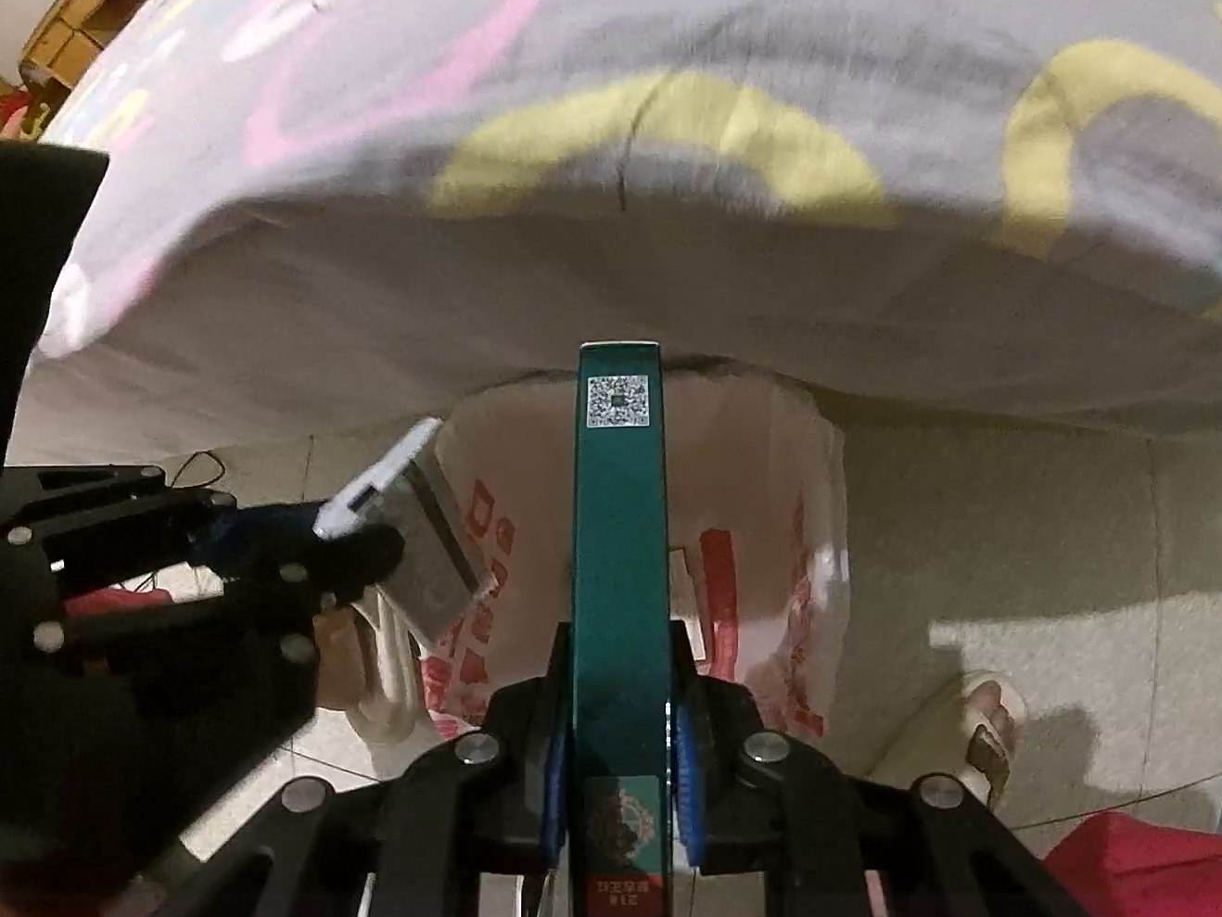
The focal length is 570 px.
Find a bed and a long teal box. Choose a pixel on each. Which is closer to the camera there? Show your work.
Bed: pixel (762, 300), depth ≈ 15.8 cm
Long teal box: pixel (621, 556), depth ≈ 9.6 cm
Depths: 9.6 < 15.8
Answer: long teal box
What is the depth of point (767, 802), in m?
0.071
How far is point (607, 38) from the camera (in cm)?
8.7
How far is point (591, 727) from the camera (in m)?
0.086
